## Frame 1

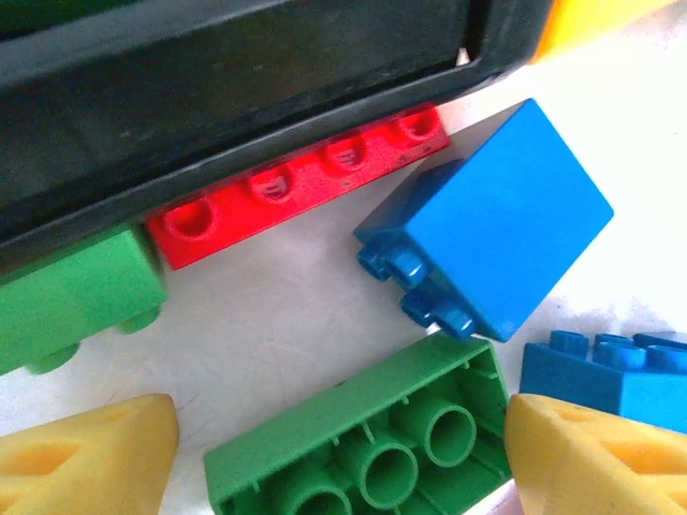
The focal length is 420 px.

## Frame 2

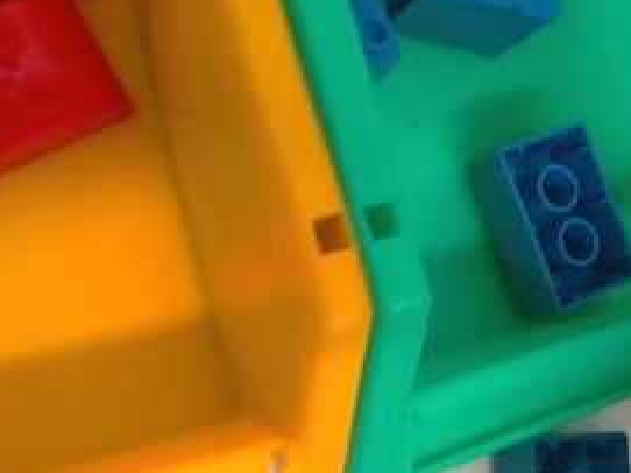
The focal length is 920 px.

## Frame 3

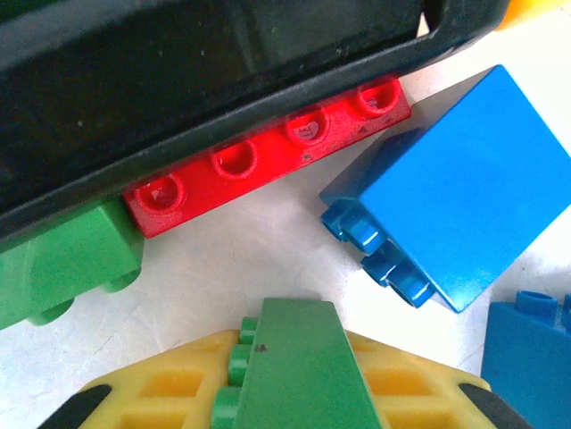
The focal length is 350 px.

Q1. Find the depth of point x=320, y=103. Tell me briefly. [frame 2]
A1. In camera coordinates, point x=320, y=103 has a depth of 172 mm.

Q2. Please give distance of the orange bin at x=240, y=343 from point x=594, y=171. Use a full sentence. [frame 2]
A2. Taking depth into account, the orange bin at x=240, y=343 and point x=594, y=171 are 110 mm apart.

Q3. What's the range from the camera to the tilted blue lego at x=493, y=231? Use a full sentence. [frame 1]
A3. By my estimate, the tilted blue lego at x=493, y=231 is 81 mm from the camera.

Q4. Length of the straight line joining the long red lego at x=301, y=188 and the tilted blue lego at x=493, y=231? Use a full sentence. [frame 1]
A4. In the real scene, the long red lego at x=301, y=188 and the tilted blue lego at x=493, y=231 are separated by 38 mm, point to point.

